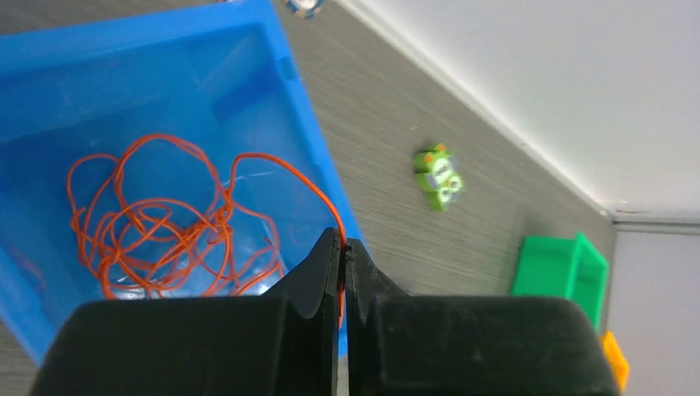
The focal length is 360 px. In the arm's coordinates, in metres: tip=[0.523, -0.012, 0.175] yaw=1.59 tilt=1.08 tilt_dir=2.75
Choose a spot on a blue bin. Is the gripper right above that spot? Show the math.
Blue bin: pixel (186, 73)
Where the gripper would land: (226, 234)
Gap right in the picture ≈ -0.038 m
Gap up in the picture ≈ 0.106 m
Picture right, in the arm's axes = (cos(yaw), sin(yaw)) = (cos(1.59), sin(1.59)) = (-0.019, 1.000)
Picture up, in the arm's axes = (-sin(yaw), cos(yaw)) = (-1.000, -0.019)
Move = gap right × picture right + gap up × picture up = -0.038 × (-0.019, 1.000) + 0.106 × (-1.000, -0.019) = (-0.105, -0.040) m
Goal = tip + move = (0.523, -0.012) + (-0.105, -0.040) = (0.418, -0.052) m
Length of the move = √((-0.105)² + (-0.040)²) = 0.112 m
Lined up (within 0.02 m)? 0.112 ≥ 0.02, so no
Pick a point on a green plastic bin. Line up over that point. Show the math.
Green plastic bin: pixel (562, 266)
Where the gripper would land: (226, 234)
Gap right in the picture ≈ 0.431 m
Gap up in the picture ≈ -0.050 m
Picture right, in the arm's axes = (cos(yaw), sin(yaw)) = (cos(1.59), sin(1.59)) = (-0.019, 1.000)
Picture up, in the arm's axes = (-sin(yaw), cos(yaw)) = (-1.000, -0.019)
Move = gap right × picture right + gap up × picture up = 0.431 × (-0.019, 1.000) + (-0.050) × (-1.000, -0.019) = (0.042, 0.432) m
Goal = tip + move = (0.523, -0.012) + (0.042, 0.432) = (0.565, 0.420) m
Length of the move = √(0.042² + 0.432²) = 0.434 m
Already lined up (within 0.02 m)? 0.434 ≥ 0.02, so no
